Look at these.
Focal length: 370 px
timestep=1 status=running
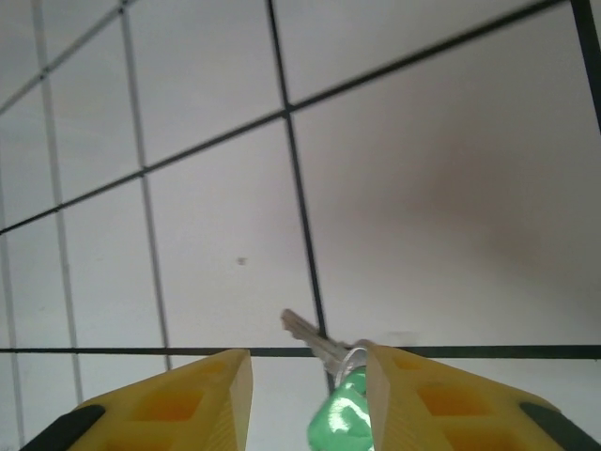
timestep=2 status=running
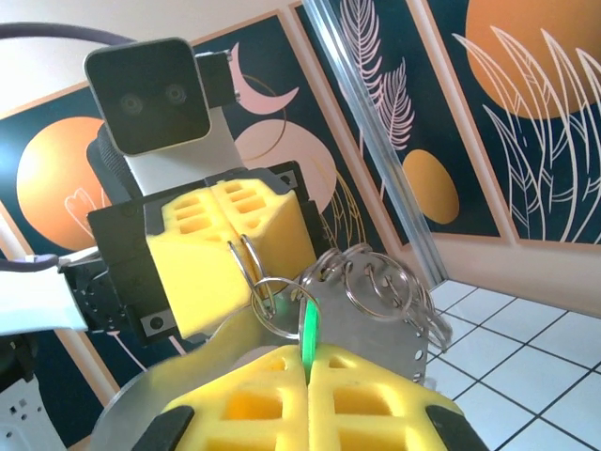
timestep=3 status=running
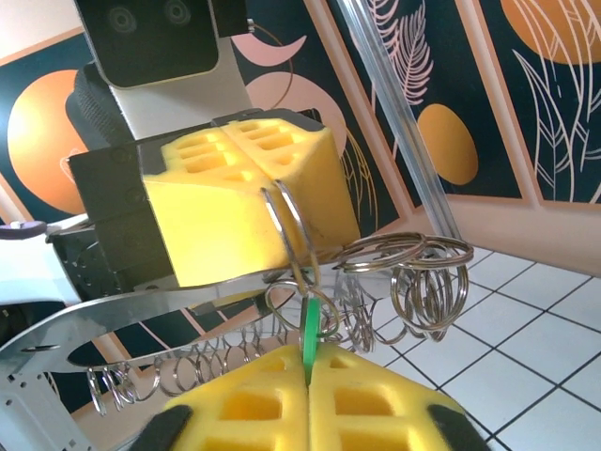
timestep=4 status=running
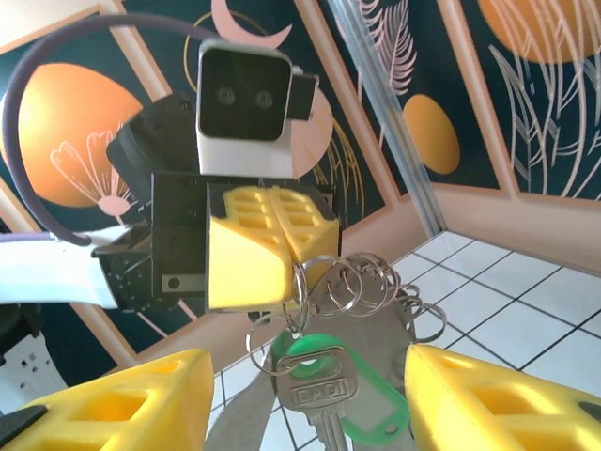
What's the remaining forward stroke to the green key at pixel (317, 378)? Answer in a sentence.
Moving straight along its axis, the tool tip reaches the level of the green key at pixel (317, 378) after 24 mm.

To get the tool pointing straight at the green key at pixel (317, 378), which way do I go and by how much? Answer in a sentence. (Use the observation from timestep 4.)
Getting the TCP in line with the green key at pixel (317, 378) takes 4 mm to the right and 32 mm down.

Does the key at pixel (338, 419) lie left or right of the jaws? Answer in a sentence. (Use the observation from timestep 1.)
Relative to the end effector, the key at pixel (338, 419) falls on the right.

